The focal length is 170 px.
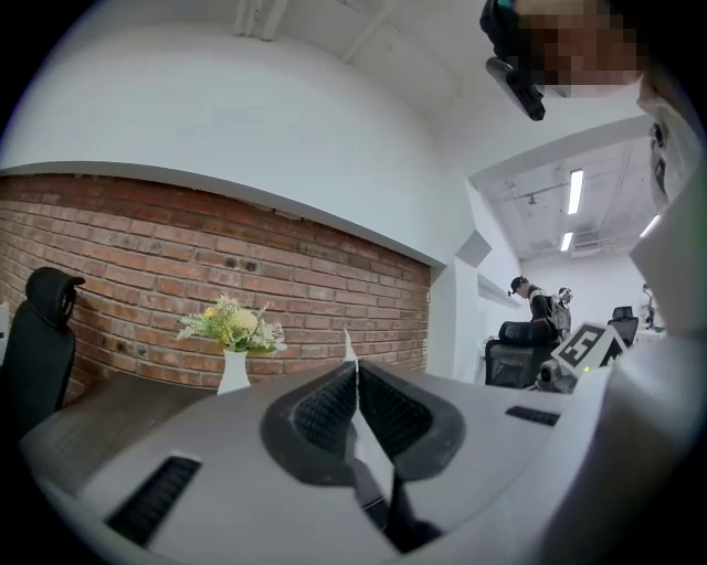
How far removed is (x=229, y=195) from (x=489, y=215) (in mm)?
3043

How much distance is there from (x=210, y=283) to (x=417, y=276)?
1.076 metres

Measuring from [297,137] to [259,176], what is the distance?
10.54 inches

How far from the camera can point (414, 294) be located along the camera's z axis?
1023 mm

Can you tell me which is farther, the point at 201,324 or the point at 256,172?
the point at 256,172

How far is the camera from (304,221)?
0.673 metres

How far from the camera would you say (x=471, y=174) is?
100.9 centimetres

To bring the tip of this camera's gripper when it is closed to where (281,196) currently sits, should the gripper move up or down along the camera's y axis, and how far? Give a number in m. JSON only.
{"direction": "up", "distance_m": 0.346}

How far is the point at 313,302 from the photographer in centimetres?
66.2

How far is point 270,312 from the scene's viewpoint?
56.8 centimetres

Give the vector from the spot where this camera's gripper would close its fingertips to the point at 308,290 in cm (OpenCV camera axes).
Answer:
(-19.3, -2.1, 54.8)

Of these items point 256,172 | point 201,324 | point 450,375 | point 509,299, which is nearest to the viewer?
point 201,324

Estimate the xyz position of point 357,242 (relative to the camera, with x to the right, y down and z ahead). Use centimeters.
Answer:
(1.5, -20.3, 81.4)

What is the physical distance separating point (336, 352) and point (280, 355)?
0.784ft

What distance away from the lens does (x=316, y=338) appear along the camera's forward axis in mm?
653

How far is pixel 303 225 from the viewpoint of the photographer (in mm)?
668

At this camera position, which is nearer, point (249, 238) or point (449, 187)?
point (249, 238)

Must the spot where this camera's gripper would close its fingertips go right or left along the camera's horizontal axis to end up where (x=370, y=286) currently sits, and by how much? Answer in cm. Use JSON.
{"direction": "right", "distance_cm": 7.3}

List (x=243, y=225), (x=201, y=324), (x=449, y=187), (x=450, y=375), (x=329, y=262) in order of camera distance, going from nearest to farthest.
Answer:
1. (x=201, y=324)
2. (x=243, y=225)
3. (x=329, y=262)
4. (x=450, y=375)
5. (x=449, y=187)

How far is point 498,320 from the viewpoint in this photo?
224.8cm

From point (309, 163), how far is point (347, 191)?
0.616 ft

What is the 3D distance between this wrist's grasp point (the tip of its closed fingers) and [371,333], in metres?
0.729

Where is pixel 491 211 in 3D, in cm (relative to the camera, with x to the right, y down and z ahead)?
(225.7, -118.7, 217.4)

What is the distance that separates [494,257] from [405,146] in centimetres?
175.0

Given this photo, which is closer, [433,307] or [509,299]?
[433,307]

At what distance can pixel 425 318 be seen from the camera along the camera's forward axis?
1.066 m

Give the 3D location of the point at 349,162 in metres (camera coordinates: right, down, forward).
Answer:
(-0.022, -0.552, 0.667)
